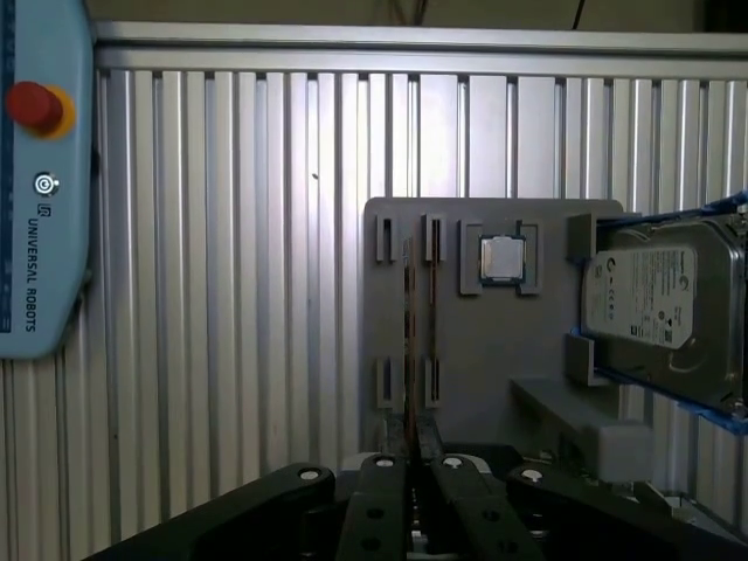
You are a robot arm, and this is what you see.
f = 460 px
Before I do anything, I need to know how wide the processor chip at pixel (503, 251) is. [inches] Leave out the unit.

1.3

